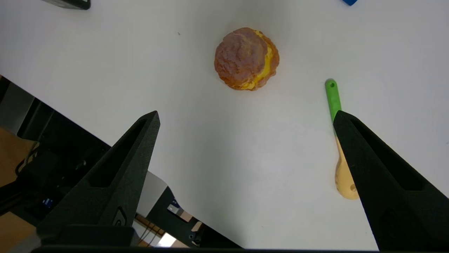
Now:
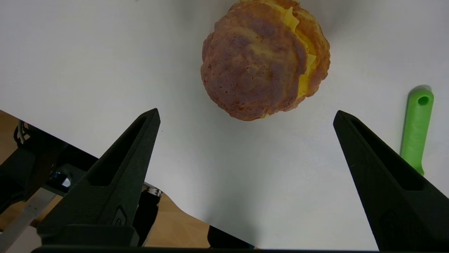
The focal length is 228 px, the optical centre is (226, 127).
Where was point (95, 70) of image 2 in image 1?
[143, 75]
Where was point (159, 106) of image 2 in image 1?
[180, 99]
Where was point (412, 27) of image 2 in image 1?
[315, 48]
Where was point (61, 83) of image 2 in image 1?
[116, 85]
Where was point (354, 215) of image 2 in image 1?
[319, 188]
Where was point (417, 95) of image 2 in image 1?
[329, 82]
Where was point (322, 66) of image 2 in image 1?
[276, 57]
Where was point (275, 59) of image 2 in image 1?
[253, 44]
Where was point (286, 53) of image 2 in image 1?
[258, 43]
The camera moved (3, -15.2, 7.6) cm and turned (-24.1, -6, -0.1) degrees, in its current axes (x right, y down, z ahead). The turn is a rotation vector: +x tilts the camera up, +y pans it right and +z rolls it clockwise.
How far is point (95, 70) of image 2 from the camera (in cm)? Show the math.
In image 1: (143, 75)
Lens distortion: small
Without the rotation = (143, 75) rotated by (24.1, 6, 0.1) degrees = (155, -40)
Disparity in y = -40 - 70 = -110 px
Pixels from centre = -40 - 127 = -167 px
Depth = (focal length · move down - pixels from centre · move ahead) / disparity = (228 · (-15.2) - (-167) · 7.6) / (-110) = (-3465.6 - (-1269.2)) / (-110) = -2196.4 / (-110) = 20.0 cm
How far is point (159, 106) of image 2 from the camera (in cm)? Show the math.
In image 1: (180, 99)
Lens distortion: small
Without the rotation = (180, 99) rotated by (24.1, 6, 0.1) degrees = (200, -9)
Disparity in y = -9 - 106 = -115 px
Pixels from centre = -9 - 127 = -136 px
Depth = (focal length · move down - pixels from centre · move ahead) / disparity = (228 · (-15.2) - (-136) · 7.6) / (-115) = (-3465.6 - (-1033.6)) / (-115) = -2432 / (-115) = 21.1 cm
